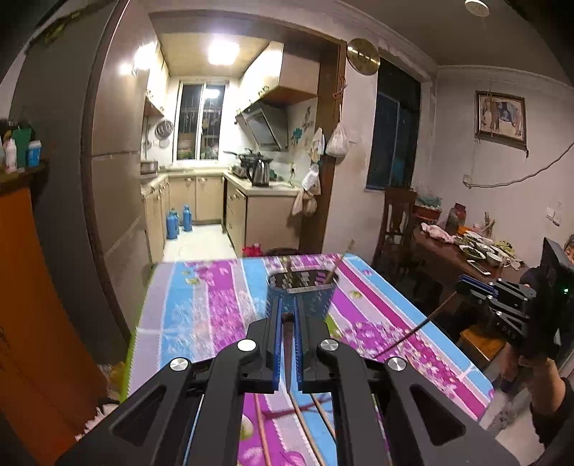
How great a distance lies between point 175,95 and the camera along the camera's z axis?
2515 millimetres

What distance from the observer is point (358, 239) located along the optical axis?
6.564 feet

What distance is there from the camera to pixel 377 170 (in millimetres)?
1866

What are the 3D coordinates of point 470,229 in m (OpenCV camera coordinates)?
(1.628, -0.128, 1.442)

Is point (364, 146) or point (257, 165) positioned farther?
point (257, 165)

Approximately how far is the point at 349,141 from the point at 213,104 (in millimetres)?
2598

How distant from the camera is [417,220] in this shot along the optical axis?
198.4cm

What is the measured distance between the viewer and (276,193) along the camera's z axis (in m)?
1.800

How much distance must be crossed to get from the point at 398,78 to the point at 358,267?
2.137 metres

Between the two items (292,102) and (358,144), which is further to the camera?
(292,102)

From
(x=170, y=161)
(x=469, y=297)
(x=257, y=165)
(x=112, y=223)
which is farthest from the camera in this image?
(x=170, y=161)

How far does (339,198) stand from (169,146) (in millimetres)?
2716

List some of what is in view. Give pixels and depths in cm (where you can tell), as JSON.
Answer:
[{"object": "flowered tablecloth", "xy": [201, 315], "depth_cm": 49.5}, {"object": "dark brown chopstick", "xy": [287, 344]}, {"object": "blue perforated utensil holder", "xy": [315, 301], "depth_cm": 44.0}, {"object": "chair", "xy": [398, 215], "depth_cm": 201.1}]

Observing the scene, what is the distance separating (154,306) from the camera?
0.488m

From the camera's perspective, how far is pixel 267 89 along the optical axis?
64.36 inches

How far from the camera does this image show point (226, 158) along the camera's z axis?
3331mm

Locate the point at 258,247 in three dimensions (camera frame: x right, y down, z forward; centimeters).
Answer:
(-23.4, 2.7, 188.8)

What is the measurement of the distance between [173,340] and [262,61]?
250.3cm
